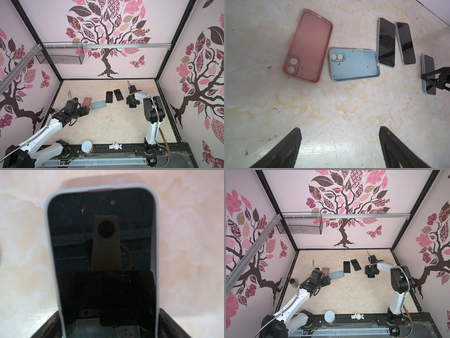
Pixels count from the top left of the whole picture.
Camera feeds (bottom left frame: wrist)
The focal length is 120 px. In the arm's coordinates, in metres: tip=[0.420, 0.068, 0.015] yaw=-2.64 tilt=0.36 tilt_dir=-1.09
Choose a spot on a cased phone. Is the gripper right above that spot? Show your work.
Cased phone: pixel (102, 241)
Where the gripper would land: (107, 315)
Gap right in the image ≈ -0.004 m
Gap up in the image ≈ 0.057 m
Image right, in the arm's axes = (cos(yaw), sin(yaw)) = (cos(-2.64), sin(-2.64)) = (-0.877, -0.481)
Image up, in the arm's axes = (-sin(yaw), cos(yaw)) = (0.481, -0.877)
Move = gap right * image right + gap up * image up = -0.004 * (-0.877, -0.481) + 0.057 * (0.481, -0.877) = (0.031, -0.048) m
Target = tip + move = (0.420, 0.068) + (0.031, -0.048) = (0.451, 0.020) m
Length of the move = sqrt(0.031^2 + (-0.048)^2) = 0.057 m
Lined up (within 0.02 m)? 0.057 >= 0.02, so no
